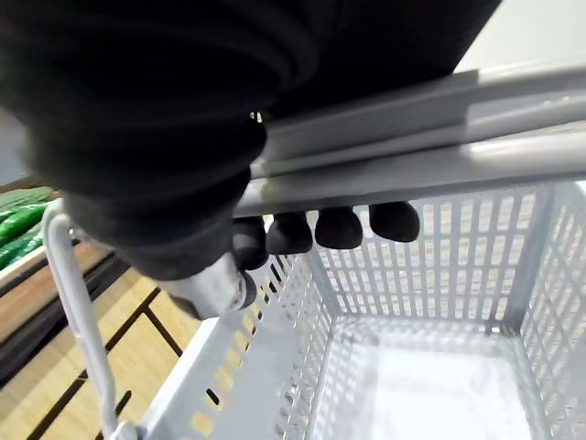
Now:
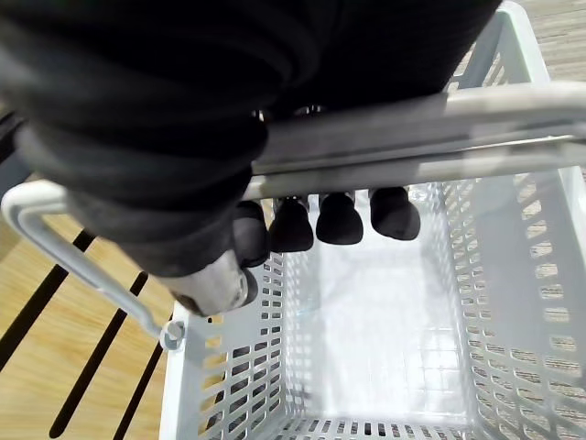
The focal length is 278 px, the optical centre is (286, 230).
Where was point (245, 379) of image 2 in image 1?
out of view
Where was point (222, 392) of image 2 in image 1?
out of view
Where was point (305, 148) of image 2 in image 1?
on the gripper
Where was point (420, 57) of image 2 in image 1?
on the gripper
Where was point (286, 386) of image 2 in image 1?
out of view
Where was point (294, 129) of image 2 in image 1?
on the gripper
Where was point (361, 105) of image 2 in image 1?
on the gripper
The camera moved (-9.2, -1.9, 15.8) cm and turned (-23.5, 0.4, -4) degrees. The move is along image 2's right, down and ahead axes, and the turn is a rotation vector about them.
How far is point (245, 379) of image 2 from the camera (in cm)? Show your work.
Same point in image 1: out of view, so can't triangulate
Estimated depth ~ 25.6 cm
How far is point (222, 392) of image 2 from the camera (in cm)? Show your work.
Same point in image 1: out of view, so can't triangulate
Estimated depth ~ 23.2 cm
